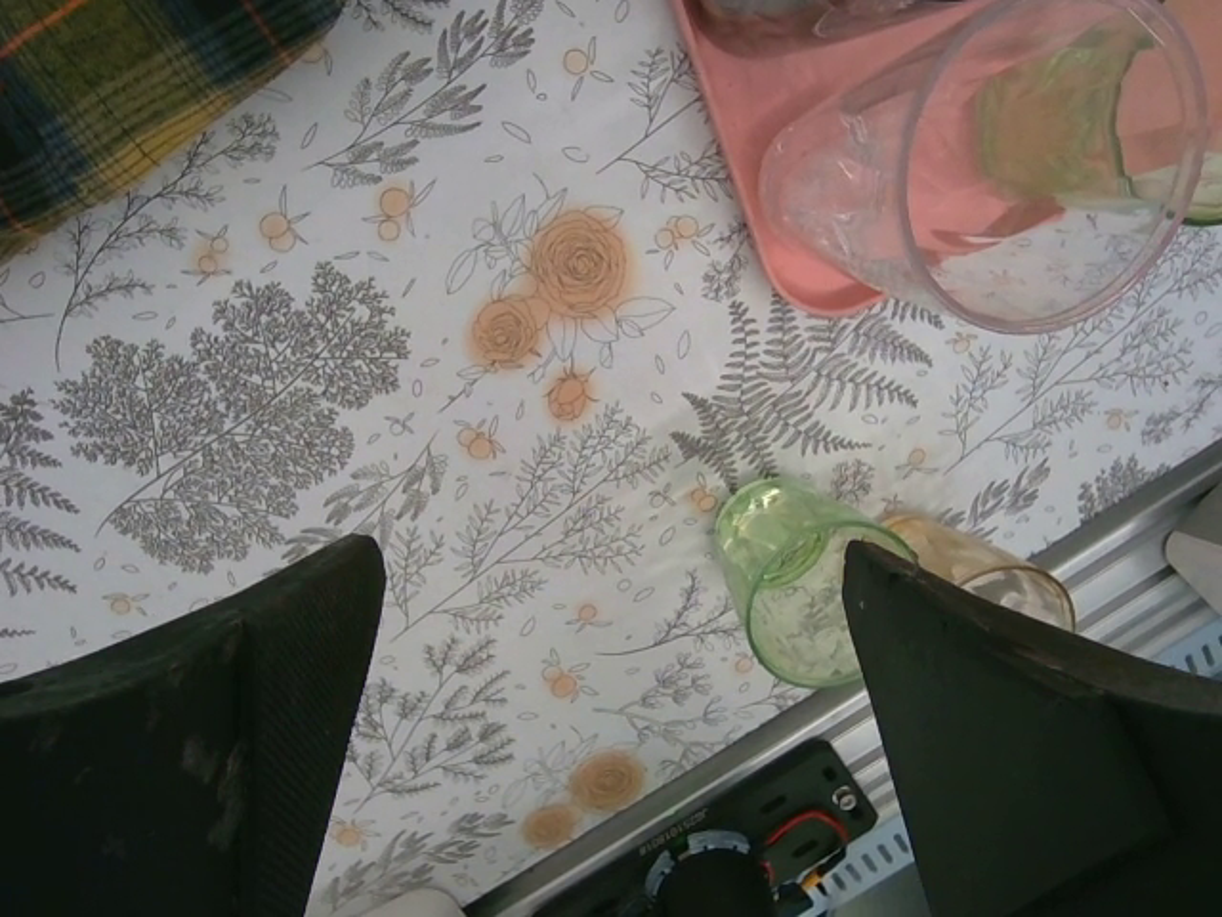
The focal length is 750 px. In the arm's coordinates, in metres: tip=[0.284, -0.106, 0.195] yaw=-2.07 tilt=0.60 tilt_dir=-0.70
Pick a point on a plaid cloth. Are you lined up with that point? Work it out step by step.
Plaid cloth: at (107, 81)
Spot straight below the gripper: (556, 384)
Error right in the image: about -0.148 m
Error up in the image: about 0.113 m
Image right, in the arm's axes = (cos(yaw), sin(yaw)) = (cos(-2.07), sin(-2.07)) = (-0.479, -0.878)
Image up, in the arm's axes = (-sin(yaw), cos(yaw)) = (0.878, -0.479)
Move = error right * image right + error up * image up = -0.148 * (-0.479, -0.878) + 0.113 * (0.878, -0.479) = (0.170, 0.076) m
New position = tip + move = (0.284, -0.106) + (0.170, 0.076) = (0.454, -0.030) m
Length of the move = sqrt(0.170^2 + 0.076^2) = 0.186 m
Lined up (within 0.02 m)? 0.186 >= 0.02, so no
